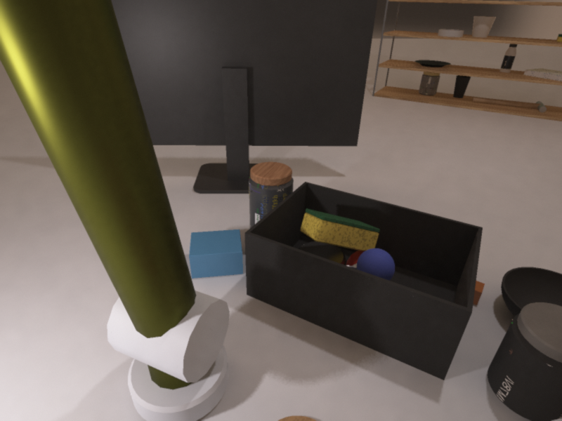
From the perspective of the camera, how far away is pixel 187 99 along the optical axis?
0.832 m

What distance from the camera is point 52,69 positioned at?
0.626 ft

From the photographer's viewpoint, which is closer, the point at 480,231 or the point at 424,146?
the point at 480,231

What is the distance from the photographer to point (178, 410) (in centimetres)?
37.9

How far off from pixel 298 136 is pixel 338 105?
119mm

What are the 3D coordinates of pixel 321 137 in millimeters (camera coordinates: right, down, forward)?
(101, -182, 895)

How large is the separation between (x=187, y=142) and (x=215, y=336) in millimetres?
602

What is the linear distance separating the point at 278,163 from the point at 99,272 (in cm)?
36.4

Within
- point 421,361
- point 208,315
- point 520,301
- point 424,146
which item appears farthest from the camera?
point 424,146

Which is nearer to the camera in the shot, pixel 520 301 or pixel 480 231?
pixel 480 231

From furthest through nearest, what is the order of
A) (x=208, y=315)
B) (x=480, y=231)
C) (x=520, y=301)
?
(x=520, y=301) > (x=480, y=231) > (x=208, y=315)

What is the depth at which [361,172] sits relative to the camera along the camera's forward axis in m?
1.004

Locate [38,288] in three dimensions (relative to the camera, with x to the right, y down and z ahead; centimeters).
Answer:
(-39.1, 12.6, 57.5)

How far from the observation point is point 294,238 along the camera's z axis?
683 mm

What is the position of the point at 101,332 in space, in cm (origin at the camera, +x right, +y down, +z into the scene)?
(-25.3, 17.3, 50.3)

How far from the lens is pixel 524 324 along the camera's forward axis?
0.389 m

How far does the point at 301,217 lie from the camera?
0.682 metres

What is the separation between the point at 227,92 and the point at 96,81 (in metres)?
0.628

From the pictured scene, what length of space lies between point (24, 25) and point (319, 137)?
758mm

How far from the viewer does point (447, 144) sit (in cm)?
122.0

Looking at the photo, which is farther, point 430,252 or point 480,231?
point 430,252

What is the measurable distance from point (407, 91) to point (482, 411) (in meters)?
1.774

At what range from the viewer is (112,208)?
250mm
